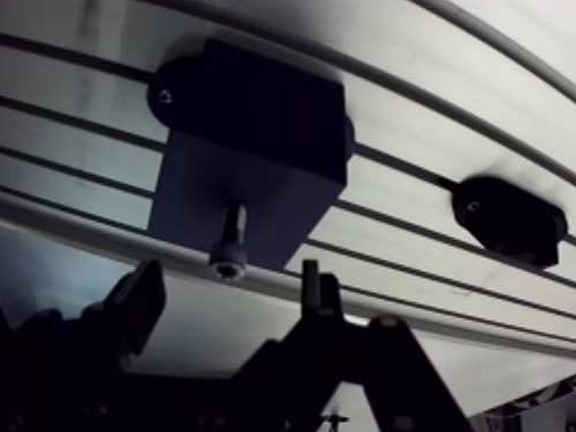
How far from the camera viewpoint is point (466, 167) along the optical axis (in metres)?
0.259

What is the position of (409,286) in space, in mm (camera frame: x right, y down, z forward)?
(107, 62, 378)

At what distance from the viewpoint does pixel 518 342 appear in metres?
0.467

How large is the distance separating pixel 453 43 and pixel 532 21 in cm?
4.3

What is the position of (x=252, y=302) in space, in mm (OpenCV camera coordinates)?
(-33, 79, 399)

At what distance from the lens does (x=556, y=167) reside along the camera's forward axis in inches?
10.19

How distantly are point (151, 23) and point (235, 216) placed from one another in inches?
4.20

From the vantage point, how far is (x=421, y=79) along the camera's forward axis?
0.701 feet

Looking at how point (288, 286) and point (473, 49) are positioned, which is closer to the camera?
point (473, 49)

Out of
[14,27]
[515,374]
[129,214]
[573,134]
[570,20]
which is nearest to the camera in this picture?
[570,20]

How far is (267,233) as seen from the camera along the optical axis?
210 millimetres

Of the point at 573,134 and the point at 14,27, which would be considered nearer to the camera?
the point at 14,27

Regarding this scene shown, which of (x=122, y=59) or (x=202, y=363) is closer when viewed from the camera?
(x=122, y=59)

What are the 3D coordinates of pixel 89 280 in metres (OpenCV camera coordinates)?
(-0.189, 0.060, 0.390)

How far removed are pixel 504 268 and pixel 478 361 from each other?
199 mm

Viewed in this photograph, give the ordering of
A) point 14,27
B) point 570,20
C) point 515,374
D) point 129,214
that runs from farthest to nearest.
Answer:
point 515,374, point 129,214, point 14,27, point 570,20

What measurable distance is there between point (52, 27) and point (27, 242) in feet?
0.723

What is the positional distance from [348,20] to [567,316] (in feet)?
1.368

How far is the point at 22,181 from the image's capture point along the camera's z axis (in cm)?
30.1

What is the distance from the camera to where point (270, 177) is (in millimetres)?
180

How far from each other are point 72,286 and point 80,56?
264mm

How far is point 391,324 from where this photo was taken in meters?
0.120

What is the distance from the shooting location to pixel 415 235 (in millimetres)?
319
